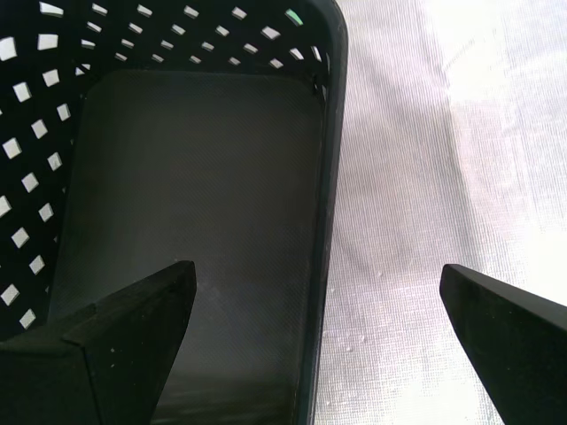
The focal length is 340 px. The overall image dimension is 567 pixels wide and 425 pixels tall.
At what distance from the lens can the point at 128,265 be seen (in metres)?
0.16

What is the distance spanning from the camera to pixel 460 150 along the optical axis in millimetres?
152

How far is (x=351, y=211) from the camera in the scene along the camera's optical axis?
15.5cm

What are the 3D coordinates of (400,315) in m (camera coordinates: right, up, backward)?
(0.048, -0.044, -0.148)

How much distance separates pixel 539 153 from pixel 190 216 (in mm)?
160

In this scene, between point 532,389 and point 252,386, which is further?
point 252,386

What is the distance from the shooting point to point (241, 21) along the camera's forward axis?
130mm

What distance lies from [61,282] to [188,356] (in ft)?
0.24

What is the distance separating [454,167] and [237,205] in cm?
9.9

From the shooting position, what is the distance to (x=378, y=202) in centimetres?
15.4

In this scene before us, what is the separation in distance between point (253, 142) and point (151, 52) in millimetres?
61

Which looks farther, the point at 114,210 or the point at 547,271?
the point at 114,210

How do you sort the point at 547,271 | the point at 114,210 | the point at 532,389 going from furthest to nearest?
1. the point at 114,210
2. the point at 547,271
3. the point at 532,389

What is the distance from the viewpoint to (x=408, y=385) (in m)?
0.14

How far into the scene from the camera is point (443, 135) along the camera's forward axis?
0.15 meters

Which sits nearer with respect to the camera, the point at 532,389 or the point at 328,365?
the point at 532,389

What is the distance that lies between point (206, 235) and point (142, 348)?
0.09 m

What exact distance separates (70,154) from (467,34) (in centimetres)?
19.7

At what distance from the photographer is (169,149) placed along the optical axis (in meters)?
0.17

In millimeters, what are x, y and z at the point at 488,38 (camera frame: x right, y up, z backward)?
(91, 81, -156)

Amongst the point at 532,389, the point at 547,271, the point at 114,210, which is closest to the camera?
the point at 532,389

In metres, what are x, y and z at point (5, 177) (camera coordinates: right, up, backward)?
(-0.115, 0.015, -0.137)

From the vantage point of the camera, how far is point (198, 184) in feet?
0.53
